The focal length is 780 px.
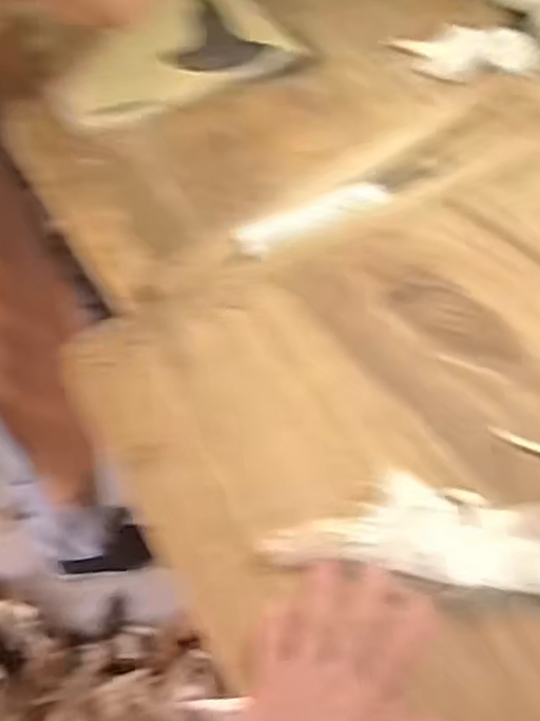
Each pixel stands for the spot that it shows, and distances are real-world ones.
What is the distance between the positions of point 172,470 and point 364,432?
0.148 m

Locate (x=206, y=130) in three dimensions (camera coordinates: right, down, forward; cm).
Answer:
(-6.9, -25.4, 87.1)

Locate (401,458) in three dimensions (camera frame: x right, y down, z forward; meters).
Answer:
(0.100, 0.074, 0.581)

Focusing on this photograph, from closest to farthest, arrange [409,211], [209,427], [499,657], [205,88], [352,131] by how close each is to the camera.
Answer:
[499,657]
[209,427]
[409,211]
[352,131]
[205,88]

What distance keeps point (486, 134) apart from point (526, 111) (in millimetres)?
64

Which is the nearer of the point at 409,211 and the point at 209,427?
the point at 209,427

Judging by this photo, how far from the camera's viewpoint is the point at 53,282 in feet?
3.538

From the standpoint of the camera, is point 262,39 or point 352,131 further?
point 262,39

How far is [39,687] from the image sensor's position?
143.6 centimetres

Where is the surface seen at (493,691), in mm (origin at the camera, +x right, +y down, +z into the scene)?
(140, 207, 478)

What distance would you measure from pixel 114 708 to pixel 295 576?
1021mm

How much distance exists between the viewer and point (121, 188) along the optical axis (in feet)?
2.715

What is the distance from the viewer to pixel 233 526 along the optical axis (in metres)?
0.546

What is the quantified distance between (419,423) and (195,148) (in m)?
0.424

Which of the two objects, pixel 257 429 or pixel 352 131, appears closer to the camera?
pixel 257 429

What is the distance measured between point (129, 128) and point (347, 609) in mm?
607

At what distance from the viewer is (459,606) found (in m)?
0.507

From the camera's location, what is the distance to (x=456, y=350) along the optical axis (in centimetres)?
63.4

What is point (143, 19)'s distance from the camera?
3.044 ft

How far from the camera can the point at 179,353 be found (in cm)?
63.3

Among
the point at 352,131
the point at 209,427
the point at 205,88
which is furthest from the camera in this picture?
the point at 205,88

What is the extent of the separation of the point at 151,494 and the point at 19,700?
1.047 meters

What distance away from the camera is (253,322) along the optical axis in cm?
65.9
